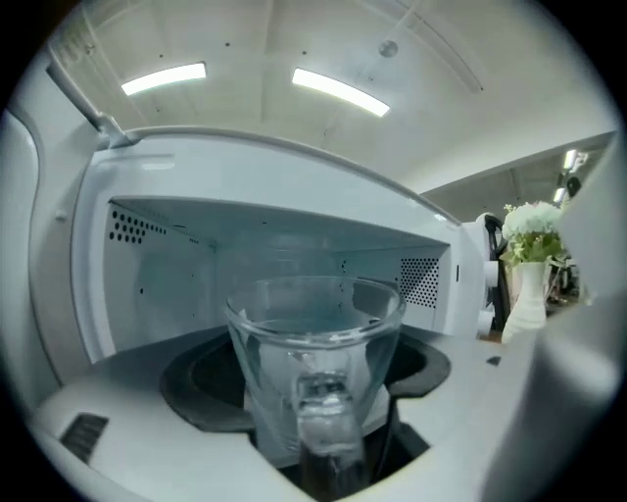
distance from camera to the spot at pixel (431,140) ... 187 centimetres
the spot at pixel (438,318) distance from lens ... 15 centimetres
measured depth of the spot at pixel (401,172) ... 264 centimetres
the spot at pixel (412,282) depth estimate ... 18 centimetres
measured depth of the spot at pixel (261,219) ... 8 centimetres
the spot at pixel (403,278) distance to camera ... 20 centimetres
